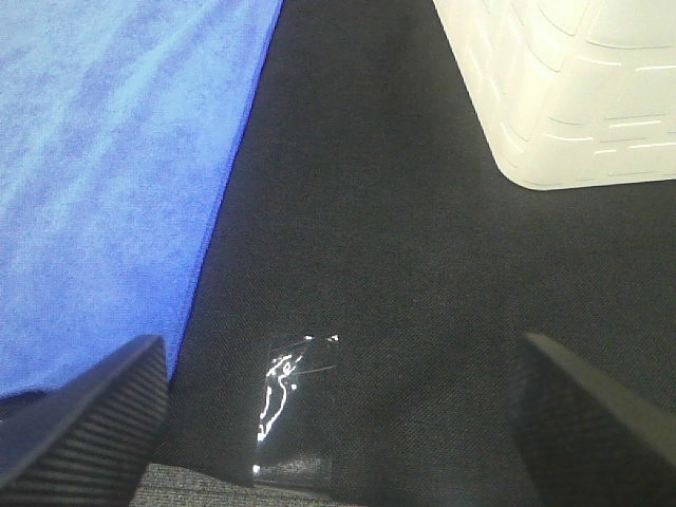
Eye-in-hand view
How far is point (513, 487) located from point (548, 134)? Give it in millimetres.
235 millimetres
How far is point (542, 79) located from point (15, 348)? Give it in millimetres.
389 millimetres
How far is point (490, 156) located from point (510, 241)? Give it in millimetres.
89 millimetres
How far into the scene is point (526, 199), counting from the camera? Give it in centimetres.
43.7 centimetres
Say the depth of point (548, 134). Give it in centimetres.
38.0 centimetres
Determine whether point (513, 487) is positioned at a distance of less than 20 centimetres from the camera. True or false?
false
